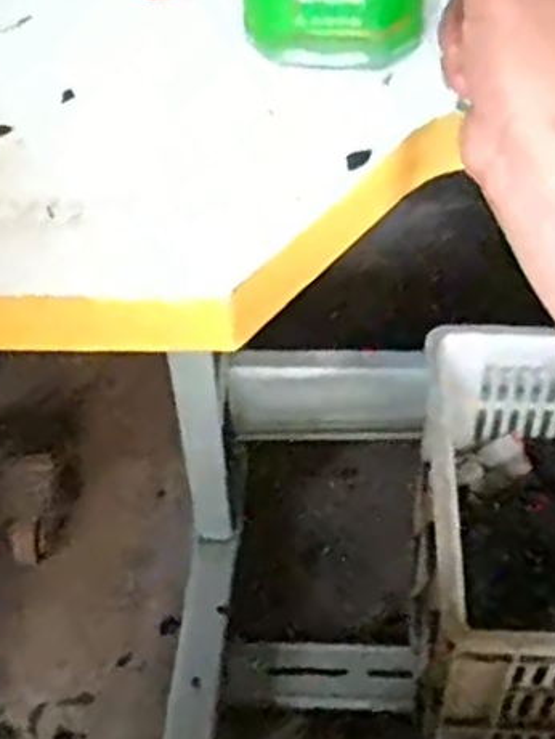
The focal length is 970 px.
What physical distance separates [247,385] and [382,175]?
2.033 ft

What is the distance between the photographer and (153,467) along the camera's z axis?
117.6 centimetres

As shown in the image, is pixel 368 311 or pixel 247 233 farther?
pixel 368 311

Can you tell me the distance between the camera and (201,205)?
1.529ft

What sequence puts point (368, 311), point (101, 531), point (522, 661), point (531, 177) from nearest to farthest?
point (531, 177), point (522, 661), point (368, 311), point (101, 531)

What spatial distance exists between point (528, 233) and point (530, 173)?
0.027 metres

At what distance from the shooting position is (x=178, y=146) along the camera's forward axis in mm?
489

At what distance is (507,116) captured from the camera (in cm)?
40.8

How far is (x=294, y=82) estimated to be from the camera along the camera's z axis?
1.652 feet

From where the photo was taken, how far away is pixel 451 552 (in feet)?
2.599

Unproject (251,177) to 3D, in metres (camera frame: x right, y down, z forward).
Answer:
(-0.013, -0.093, 0.478)

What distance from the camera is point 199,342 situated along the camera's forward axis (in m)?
0.442

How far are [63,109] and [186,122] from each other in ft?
0.221

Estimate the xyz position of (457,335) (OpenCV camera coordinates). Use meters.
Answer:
(0.186, -0.034, 1.017)

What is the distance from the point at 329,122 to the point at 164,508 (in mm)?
754

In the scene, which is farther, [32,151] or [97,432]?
[97,432]

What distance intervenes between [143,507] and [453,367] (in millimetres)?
410

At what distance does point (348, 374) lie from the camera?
1071 millimetres

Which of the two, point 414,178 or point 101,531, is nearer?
point 414,178

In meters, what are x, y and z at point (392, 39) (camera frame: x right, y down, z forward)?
(0.055, -0.160, 0.487)

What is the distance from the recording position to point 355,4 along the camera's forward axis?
0.469 metres

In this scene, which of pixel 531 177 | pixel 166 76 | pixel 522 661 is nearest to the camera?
pixel 531 177

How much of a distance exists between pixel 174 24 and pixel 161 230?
0.478ft
